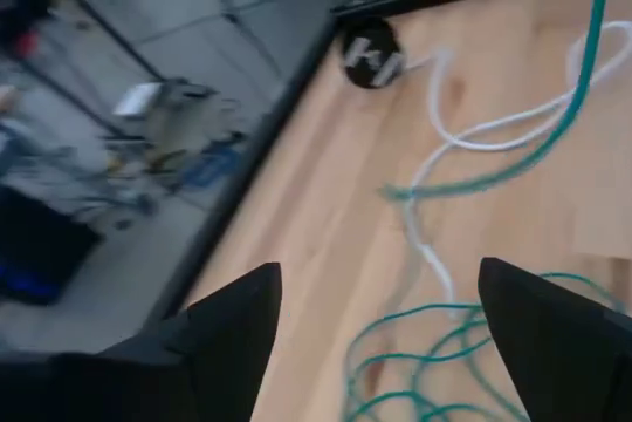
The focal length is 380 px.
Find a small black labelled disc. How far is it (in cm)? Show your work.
Location: (373, 60)
Opposite edges: (356, 23), (384, 85)
Size in pixels = √((384 - 356)² + (85 - 23)²) = 68 px
Actual size ≈ 7.0 cm
Distance = focal length · actual size / size in pixels = 380 · 7.0 / 68 = 39.1 cm
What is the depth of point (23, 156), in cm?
200.5
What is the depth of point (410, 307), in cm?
27.2
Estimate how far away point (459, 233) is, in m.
0.29
